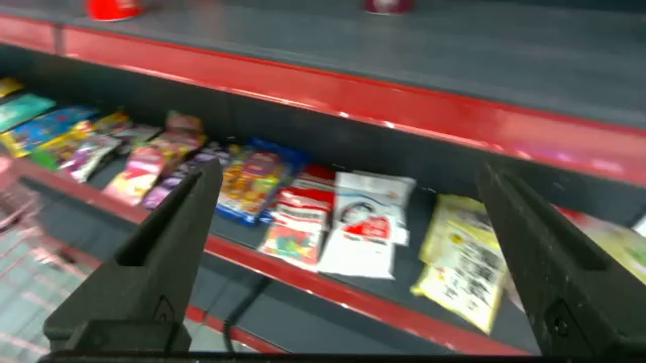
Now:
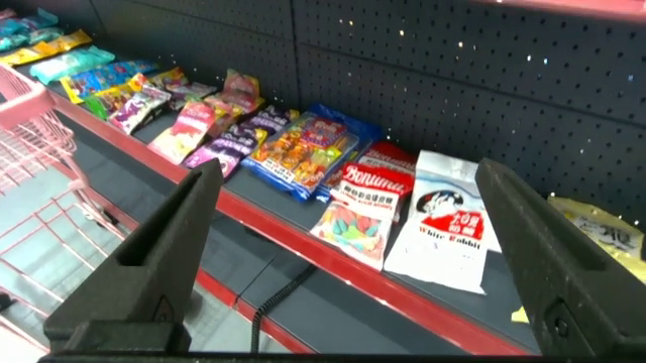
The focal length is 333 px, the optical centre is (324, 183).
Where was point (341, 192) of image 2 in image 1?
[280, 213]
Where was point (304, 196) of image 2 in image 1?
[250, 220]
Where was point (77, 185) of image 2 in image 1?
[29, 233]
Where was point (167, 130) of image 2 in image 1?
[119, 175]
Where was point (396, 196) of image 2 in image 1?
[322, 211]
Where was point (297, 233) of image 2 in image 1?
[247, 251]
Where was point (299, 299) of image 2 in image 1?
[261, 307]
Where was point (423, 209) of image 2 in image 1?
[343, 219]
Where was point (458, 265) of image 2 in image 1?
[373, 259]
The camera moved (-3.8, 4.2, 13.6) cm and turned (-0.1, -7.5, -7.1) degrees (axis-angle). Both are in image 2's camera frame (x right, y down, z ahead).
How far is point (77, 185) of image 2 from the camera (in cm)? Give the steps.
Same point in image 1: (29, 233)
Lens distortion: small
Without the rotation = (29, 233) rotated by (0.1, 7.5, 7.1) degrees = (96, 197)
Disparity in x = 96 - 77 = 19 px
Pixels from centre = 96 - 324 = -228 px
Depth = (focal length × move right - pixels from centre × move ahead) / disparity = (333 × (-3.8) - (-228) × 13.6) / 19 = (-1265.4 - (-3100.8)) / 19 = 1835.4 / 19 = 96.6 cm
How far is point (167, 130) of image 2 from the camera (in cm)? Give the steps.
Same point in image 1: (119, 175)
Lens distortion: small
Without the rotation = (119, 175) rotated by (0.1, 7.5, 7.1) degrees = (177, 154)
Disparity in y = 154 - 130 = 24 px
Pixels from centre = 154 - 183 = -29 px
Depth = (focal length × move down - pixels from centre × move ahead) / disparity = (333 × 4.2 - (-29) × 13.6) / 24 = (1398.6 - (-394.4)) / 24 = 1793 / 24 = 74.7 cm
